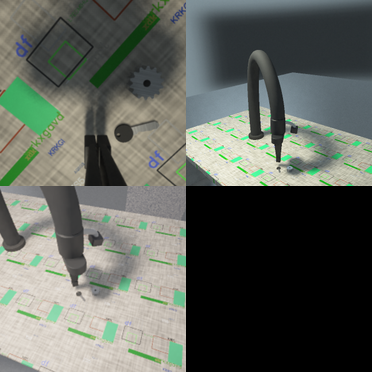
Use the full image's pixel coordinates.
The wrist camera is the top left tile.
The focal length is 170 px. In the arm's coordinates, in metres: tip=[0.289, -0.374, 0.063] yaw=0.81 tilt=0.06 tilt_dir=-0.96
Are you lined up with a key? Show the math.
Key: at (133, 130)
Where the gripper would land: (94, 134)
Error right in the picture ≈ 0.038 m
Error up in the picture ≈ 0.005 m
Picture right, in the arm's axes = (cos(yaw), sin(yaw)) = (cos(0.81), sin(0.81)) = (0.689, 0.724)
Picture up, in the arm's axes = (-sin(yaw), cos(yaw)) = (-0.724, 0.689)
Move = error right × picture right + error up × picture up = 0.038 × (0.689, 0.724) + 0.005 × (-0.724, 0.689) = (0.023, 0.031) m
New position = tip + move = (0.289, -0.374) + (0.023, 0.031) = (0.312, -0.343) m
Length of the move = √(0.023² + 0.031²) = 0.039 m
Lined up (within 0.02 m)? 0.039 ≥ 0.02, so no
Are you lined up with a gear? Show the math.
Gear: at (148, 84)
Where the gripper would land: (94, 134)
Error right in the picture ≈ 0.047 m
Error up in the picture ≈ 0.053 m
Picture right, in the arm's axes = (cos(yaw), sin(yaw)) = (cos(0.81), sin(0.81)) = (0.689, 0.724)
Picture up, in the arm's axes = (-sin(yaw), cos(yaw)) = (-0.724, 0.689)
Move = error right × picture right + error up × picture up = 0.047 × (0.689, 0.724) + 0.053 × (-0.724, 0.689) = (-0.006, 0.071) m
New position = tip + move = (0.289, -0.374) + (-0.006, 0.071) = (0.283, -0.303) m
Length of the move = √((-0.006)² + 0.071²) = 0.071 m
Lined up (within 0.02 m)? 0.071 ≥ 0.02, so no
